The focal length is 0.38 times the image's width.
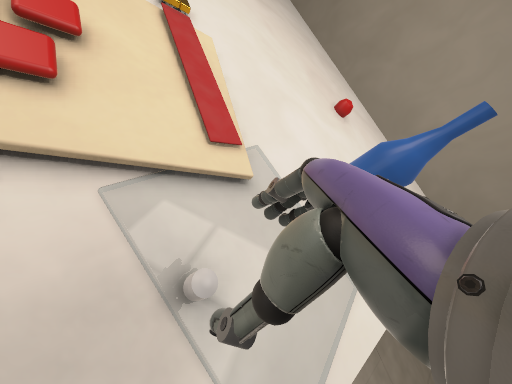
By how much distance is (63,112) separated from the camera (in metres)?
0.246

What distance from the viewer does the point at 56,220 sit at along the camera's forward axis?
0.702 ft

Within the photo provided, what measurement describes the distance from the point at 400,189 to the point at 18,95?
36.3 cm

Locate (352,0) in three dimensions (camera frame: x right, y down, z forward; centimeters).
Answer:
(107.9, -214.1, 233.0)

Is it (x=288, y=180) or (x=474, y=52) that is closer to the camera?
(x=288, y=180)

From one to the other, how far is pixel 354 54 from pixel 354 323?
281.1cm

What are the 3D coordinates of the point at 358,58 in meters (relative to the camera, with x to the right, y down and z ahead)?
(1.140, -1.485, 2.319)

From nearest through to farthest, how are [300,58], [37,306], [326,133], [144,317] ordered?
[37,306]
[144,317]
[326,133]
[300,58]

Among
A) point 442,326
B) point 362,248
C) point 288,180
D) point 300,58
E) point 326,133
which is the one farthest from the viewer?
point 300,58

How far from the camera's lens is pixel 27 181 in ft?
0.707

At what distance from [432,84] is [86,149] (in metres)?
2.586

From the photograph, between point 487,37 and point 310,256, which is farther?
point 487,37

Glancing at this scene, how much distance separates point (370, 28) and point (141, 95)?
2.831 meters

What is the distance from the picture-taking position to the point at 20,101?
22.6cm

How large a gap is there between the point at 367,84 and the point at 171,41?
243.9 cm

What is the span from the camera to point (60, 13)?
0.286 m

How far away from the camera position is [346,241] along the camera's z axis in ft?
0.229

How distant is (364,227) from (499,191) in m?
2.424

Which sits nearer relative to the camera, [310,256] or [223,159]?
[310,256]

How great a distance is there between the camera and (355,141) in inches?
38.31

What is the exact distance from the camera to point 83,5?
1.159 feet

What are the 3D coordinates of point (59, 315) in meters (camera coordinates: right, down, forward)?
(-0.174, 0.109, 0.184)

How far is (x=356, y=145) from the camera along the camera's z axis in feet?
3.123
